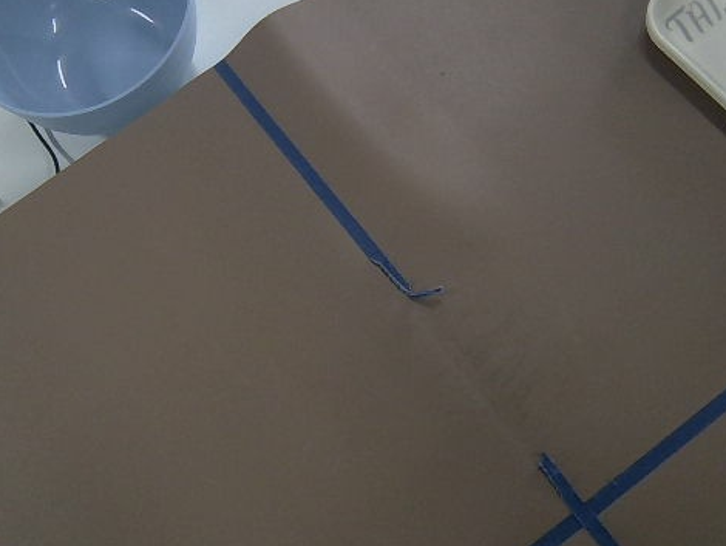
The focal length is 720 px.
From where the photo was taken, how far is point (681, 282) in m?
0.46

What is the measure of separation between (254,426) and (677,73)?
37.4 cm

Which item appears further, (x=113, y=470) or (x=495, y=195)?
(x=495, y=195)

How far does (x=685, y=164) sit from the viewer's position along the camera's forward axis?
0.48 meters

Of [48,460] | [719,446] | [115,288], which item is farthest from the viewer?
[115,288]

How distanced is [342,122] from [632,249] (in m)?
0.22

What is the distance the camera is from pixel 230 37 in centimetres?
65.9

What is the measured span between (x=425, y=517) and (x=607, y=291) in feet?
0.60

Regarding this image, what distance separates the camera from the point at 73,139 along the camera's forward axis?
63.8 centimetres

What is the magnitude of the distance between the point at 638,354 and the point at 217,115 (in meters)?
0.33

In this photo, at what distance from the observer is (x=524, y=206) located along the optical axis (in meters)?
0.49

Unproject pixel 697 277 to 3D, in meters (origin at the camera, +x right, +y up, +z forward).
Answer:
(0.211, -0.003, 0.462)

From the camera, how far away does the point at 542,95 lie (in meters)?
0.51

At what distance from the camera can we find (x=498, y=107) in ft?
1.67

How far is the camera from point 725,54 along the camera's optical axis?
50.7 centimetres

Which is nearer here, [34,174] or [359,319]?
[359,319]

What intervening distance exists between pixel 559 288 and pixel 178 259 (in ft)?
0.84

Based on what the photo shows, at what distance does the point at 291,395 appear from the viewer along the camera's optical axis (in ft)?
1.51

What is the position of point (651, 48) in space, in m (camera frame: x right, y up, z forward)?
(0.202, 0.157, 0.514)

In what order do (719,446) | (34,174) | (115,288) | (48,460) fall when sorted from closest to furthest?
(719,446)
(48,460)
(115,288)
(34,174)

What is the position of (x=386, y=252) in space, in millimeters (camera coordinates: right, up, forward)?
(16, 13, 484)

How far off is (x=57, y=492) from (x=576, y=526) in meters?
0.32

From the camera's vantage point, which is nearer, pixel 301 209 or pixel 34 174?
pixel 301 209
